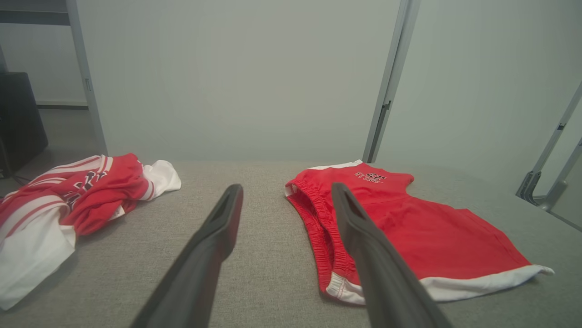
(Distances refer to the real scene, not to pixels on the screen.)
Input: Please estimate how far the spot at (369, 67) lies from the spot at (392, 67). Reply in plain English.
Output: The real-world distance between the spot at (369, 67) and the spot at (392, 67) is approximately 91 millimetres.
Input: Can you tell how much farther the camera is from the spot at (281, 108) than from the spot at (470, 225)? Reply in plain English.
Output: Measured from the camera, the spot at (281, 108) sits behind the spot at (470, 225) by 442 millimetres.
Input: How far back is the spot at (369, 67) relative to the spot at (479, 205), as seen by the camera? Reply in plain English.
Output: The front-to-back separation from the spot at (479, 205) back to the spot at (369, 67) is 341 millimetres.
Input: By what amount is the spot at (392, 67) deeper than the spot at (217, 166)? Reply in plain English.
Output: Measured from the camera, the spot at (392, 67) sits behind the spot at (217, 166) by 305 millimetres.
